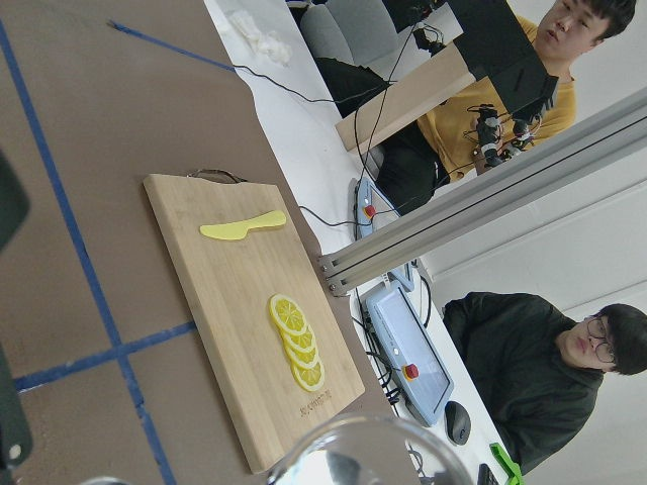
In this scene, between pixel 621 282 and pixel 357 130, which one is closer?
pixel 357 130

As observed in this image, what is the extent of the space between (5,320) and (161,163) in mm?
264

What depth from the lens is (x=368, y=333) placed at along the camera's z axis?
977mm

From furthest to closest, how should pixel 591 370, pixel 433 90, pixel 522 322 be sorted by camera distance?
1. pixel 522 322
2. pixel 591 370
3. pixel 433 90

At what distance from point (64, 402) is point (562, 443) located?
1.569 metres

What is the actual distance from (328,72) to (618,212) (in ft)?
5.121

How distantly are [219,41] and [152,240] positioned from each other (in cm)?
47.5

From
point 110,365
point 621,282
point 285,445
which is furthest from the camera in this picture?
point 621,282

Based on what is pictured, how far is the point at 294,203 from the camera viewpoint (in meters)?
0.764

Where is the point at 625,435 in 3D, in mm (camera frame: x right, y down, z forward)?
(1472, 956, 2276)

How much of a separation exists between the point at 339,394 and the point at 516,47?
971 millimetres

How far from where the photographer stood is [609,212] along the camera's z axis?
2.201m

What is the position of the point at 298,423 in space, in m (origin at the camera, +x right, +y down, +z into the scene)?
(-0.029, 0.203, 0.517)

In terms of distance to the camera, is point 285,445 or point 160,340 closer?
point 160,340

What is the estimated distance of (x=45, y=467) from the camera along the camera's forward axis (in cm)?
32.1

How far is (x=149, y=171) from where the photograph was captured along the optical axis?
1.745 feet

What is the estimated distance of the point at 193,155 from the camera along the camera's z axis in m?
0.612

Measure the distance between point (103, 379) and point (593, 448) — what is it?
104.83 inches

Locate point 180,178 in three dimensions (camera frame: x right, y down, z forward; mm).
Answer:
(-167, -73, 541)

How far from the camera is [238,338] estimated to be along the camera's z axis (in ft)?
1.644

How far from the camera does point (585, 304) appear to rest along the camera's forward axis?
2.294 meters

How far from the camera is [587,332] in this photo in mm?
1420

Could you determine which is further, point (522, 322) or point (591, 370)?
point (522, 322)
